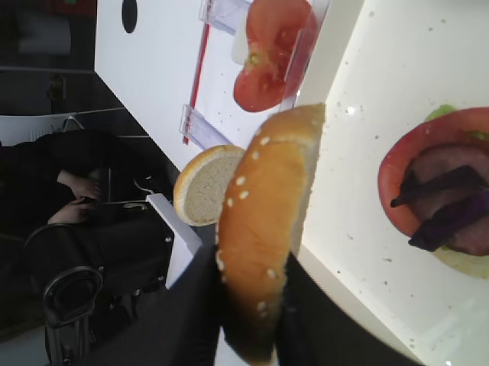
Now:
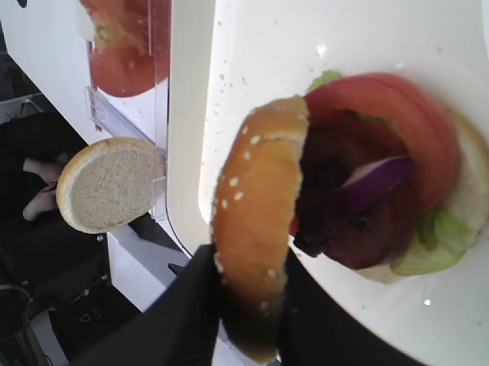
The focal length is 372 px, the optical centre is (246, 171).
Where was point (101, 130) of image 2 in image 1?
[188, 143]
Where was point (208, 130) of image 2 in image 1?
hidden
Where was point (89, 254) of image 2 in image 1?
[155, 253]
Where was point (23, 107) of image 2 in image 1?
[65, 122]
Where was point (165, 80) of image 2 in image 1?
[291, 101]
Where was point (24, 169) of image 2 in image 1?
[58, 180]
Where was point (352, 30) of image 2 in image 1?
[475, 77]
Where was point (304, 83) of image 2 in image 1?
[423, 114]
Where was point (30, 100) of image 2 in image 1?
[73, 117]
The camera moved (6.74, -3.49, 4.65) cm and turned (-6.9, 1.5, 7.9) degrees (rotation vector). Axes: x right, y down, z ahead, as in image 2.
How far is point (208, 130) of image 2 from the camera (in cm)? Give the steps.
In image 1: hidden, so can't triangulate
Estimated depth ≈ 25.9 cm
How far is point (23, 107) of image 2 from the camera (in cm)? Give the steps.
In image 1: (65, 122)
Lens distortion: small
Corrected for the turn = (65, 122) rotated by (6.9, -1.5, -7.9) degrees = (41, 102)
Parallax in x = 41 - 23 = 18 px
Pixels from centre = 41 - 246 = -205 px
Depth = (focal length · move right - pixels from centre · move ahead) / parallax = (372 · 6.74 - (-205) · 4.65) / 18 = (2507.28 - (-953.25)) / 18 = 3460.53 / 18 = 192.3 cm
